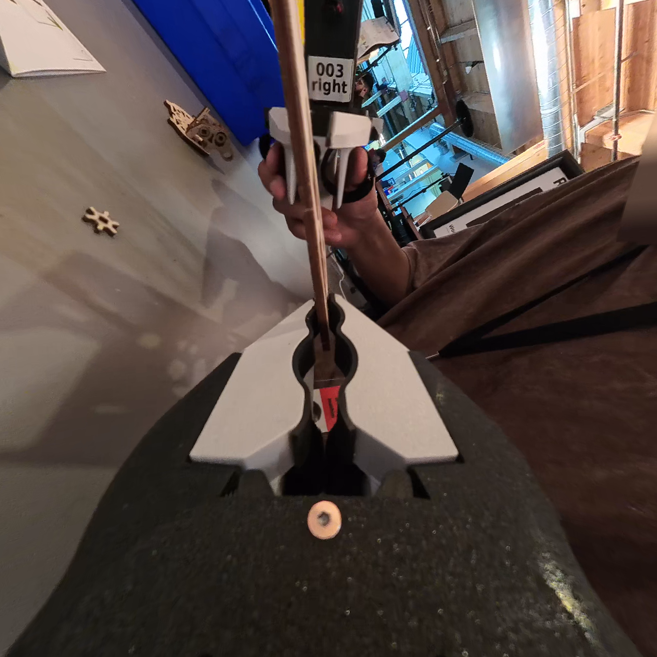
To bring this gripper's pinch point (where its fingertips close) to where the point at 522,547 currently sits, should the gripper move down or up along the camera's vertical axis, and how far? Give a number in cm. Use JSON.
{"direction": "down", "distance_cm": 5.4}

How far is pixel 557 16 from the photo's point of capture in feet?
8.229

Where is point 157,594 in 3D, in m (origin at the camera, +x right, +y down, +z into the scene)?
(-0.025, 0.040, 0.041)

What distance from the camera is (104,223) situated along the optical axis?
14.7 centimetres

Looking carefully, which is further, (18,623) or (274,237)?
(274,237)

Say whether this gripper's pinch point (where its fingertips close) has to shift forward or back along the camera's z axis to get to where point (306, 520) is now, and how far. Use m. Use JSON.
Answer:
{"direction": "back", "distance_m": 0.103}

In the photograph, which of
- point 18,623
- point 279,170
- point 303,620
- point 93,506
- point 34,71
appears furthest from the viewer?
point 279,170

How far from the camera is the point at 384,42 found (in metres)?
1.937

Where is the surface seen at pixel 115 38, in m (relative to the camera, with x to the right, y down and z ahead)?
(-0.181, -0.246, 0.234)

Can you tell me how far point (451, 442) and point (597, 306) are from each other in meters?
0.309

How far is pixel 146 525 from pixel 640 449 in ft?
1.035

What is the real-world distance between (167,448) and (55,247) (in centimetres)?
12.3

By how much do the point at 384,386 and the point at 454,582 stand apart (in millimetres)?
46

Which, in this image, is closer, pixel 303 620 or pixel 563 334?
pixel 303 620

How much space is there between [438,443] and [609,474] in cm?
25.0

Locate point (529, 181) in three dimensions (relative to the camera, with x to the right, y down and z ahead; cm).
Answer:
(42.7, -31.2, 58.6)

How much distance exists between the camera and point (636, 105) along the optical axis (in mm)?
2990

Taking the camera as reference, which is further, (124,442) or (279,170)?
(279,170)

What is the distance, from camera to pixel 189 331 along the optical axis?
0.168 m

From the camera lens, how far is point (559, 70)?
273.7cm

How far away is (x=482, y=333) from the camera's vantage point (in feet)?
1.062

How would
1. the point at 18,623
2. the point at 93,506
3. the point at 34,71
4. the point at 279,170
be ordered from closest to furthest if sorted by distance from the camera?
1. the point at 18,623
2. the point at 93,506
3. the point at 34,71
4. the point at 279,170

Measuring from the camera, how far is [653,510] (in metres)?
0.188

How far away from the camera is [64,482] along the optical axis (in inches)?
3.74

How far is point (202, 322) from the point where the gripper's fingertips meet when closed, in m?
0.088

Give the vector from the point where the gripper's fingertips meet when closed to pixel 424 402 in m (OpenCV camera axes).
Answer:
(0.027, 0.035, -0.075)

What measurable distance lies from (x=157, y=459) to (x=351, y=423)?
46mm
